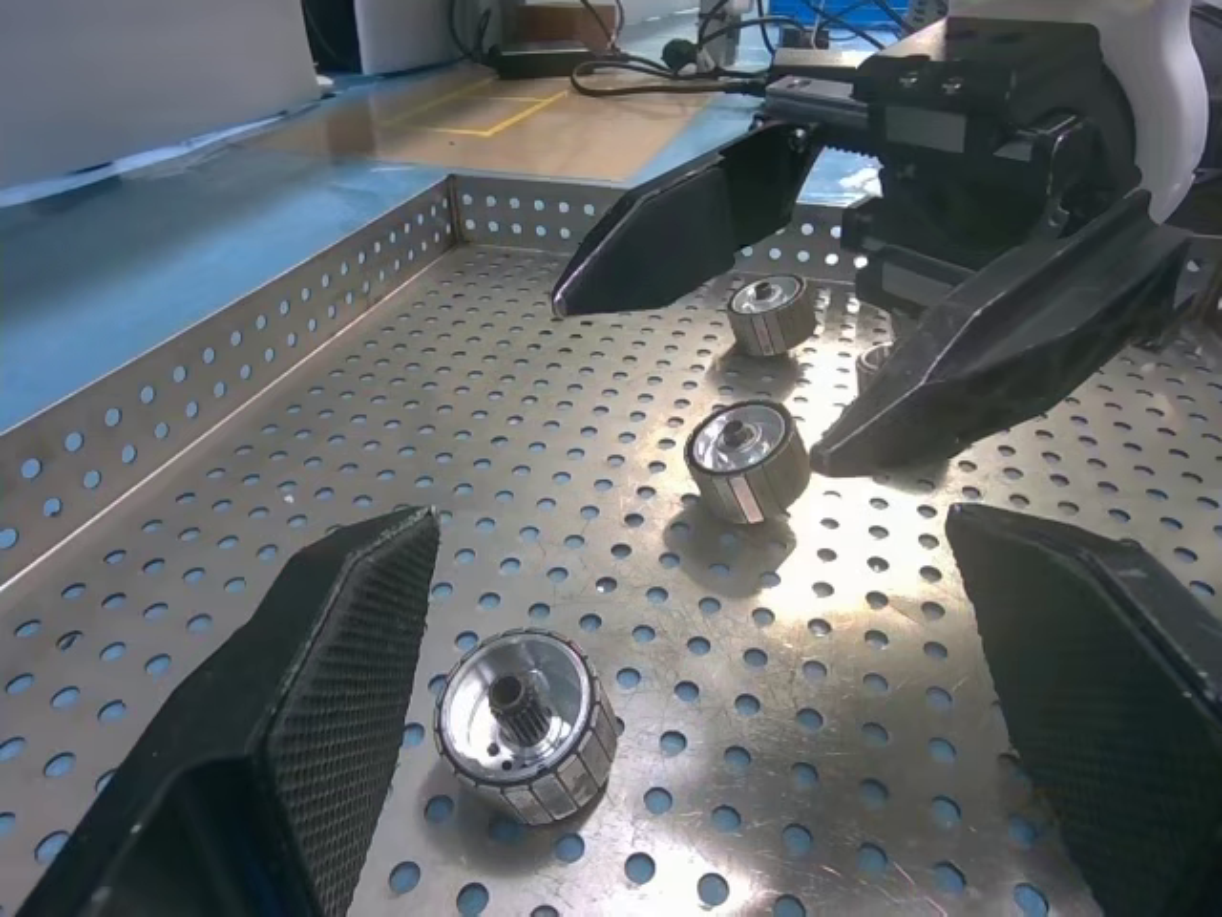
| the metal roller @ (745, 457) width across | 3 cm |
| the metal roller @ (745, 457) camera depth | 23 cm |
